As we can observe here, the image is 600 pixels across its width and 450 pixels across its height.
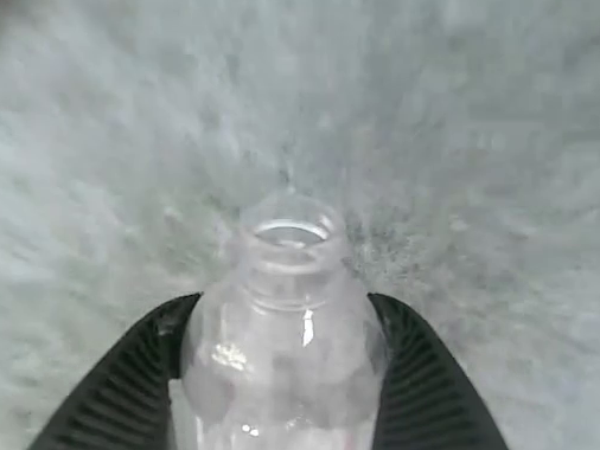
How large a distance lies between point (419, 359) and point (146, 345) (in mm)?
56

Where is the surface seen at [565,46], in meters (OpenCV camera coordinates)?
(0.069, -0.046, 0.139)

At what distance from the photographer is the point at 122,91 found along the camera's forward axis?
0.151 meters

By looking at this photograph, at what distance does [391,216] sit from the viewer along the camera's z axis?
0.162 metres

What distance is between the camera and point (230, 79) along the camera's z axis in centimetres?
14.8

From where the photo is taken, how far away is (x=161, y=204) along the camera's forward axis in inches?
6.48

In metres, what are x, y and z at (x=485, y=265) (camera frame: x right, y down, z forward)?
(0.058, 0.013, 0.167)

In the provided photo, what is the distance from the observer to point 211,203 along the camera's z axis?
16.3cm

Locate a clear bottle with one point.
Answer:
[279, 344]

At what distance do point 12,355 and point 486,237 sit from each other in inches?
6.59

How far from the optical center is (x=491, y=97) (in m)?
0.145

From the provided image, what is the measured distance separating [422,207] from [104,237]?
99 millimetres

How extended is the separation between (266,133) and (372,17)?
4.2 centimetres

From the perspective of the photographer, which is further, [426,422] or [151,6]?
[151,6]

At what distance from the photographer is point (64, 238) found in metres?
0.171

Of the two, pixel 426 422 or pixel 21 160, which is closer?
pixel 426 422

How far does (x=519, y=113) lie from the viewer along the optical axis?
0.146m
